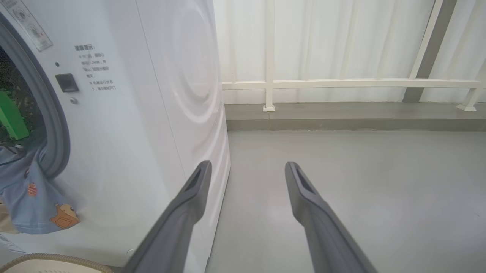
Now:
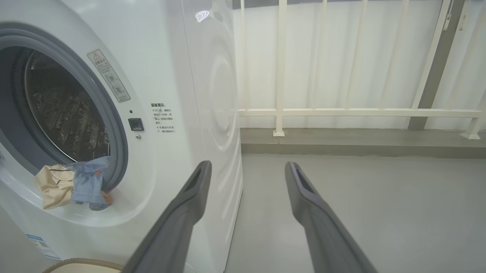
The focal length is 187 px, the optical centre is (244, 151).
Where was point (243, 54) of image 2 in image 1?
[227, 17]
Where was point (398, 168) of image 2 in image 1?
[393, 142]
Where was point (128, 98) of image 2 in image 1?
[49, 43]
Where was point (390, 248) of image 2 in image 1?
[387, 225]
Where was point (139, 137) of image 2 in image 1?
[75, 101]
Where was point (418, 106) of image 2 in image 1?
[416, 76]
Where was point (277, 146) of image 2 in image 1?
[267, 121]
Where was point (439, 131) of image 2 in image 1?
[434, 103]
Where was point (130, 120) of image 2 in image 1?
[58, 76]
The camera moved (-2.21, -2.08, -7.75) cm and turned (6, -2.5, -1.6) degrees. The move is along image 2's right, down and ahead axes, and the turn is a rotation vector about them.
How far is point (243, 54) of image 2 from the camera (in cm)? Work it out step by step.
In image 1: (227, 17)
Lens distortion: small
With the camera's turn undone = (227, 17) rotated by (-6, 2.5, 1.6) degrees = (239, 45)
Disparity in y = 45 - 54 = -9 px, too small to triangulate
Estimated depth ≈ 110.2 cm
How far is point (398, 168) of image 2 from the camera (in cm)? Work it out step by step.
In image 1: (393, 142)
Lens distortion: small
With the camera's turn undone = (393, 142) rotated by (-6, 2.5, 1.6) degrees = (407, 166)
Disparity in x = 407 - 398 = 9 px, too small to triangulate
Estimated depth ≈ 97.5 cm
